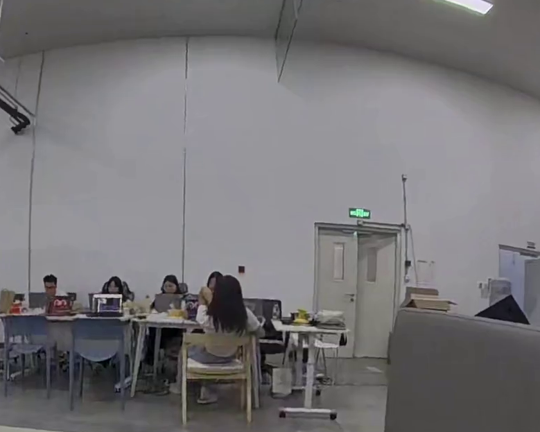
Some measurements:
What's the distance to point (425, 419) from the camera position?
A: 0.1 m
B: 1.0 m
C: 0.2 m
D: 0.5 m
B
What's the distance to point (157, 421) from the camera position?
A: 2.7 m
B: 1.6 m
A
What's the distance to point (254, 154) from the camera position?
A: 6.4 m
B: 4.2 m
A
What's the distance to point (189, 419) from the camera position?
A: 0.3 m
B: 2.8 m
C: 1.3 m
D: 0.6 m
B
